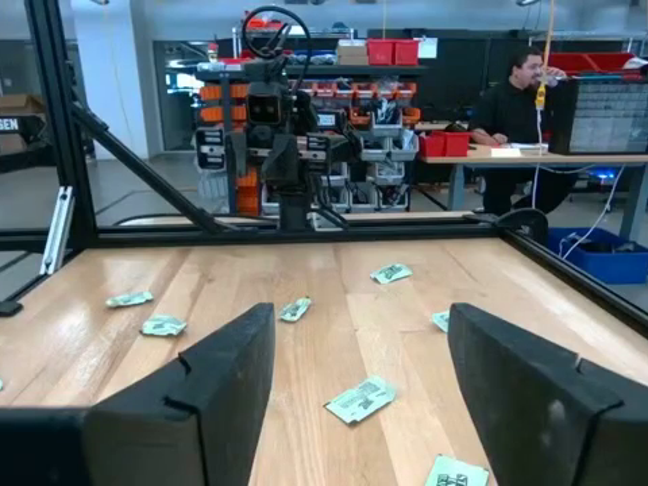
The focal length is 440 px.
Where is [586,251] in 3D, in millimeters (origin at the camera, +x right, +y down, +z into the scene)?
(1491, 50, 2499)

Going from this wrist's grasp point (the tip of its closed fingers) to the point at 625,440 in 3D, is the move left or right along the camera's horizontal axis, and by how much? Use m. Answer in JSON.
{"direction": "right", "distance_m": 0.028}

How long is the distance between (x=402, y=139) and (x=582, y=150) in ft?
3.165

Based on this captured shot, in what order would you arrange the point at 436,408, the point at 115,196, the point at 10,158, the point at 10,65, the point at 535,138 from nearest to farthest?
1. the point at 436,408
2. the point at 10,158
3. the point at 535,138
4. the point at 115,196
5. the point at 10,65

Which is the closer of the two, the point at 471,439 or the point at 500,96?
the point at 471,439

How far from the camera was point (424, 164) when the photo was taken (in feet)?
8.095

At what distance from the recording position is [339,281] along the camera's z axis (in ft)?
1.978

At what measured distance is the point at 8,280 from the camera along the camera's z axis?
2.739 m

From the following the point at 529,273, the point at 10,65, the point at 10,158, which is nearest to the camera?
the point at 529,273

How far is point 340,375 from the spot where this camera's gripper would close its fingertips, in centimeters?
31.0

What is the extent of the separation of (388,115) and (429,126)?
1.128ft

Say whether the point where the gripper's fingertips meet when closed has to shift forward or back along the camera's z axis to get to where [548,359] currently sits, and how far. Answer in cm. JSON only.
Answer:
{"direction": "back", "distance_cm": 3.4}

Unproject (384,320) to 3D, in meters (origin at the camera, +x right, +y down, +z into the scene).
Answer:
(0.068, 0.088, 0.499)

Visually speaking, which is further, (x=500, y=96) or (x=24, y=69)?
(x=24, y=69)

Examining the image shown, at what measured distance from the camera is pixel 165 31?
4.514 metres

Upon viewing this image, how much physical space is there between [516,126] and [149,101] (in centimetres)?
380.6

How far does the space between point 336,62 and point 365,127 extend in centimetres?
33.4

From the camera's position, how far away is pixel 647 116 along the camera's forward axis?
226.2 cm

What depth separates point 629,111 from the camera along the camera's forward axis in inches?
88.36

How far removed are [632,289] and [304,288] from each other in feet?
8.721

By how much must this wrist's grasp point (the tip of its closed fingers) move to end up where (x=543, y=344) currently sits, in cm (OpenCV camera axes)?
(3.2, -0.1, -2.8)

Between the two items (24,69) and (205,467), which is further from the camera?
(24,69)

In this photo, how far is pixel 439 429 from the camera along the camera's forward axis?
0.336 meters

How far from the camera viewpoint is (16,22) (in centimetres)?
411.5

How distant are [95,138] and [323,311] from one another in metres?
0.459

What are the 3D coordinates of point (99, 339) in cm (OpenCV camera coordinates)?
(-23.9, 10.3, 46.0)

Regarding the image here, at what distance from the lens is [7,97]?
13.598ft
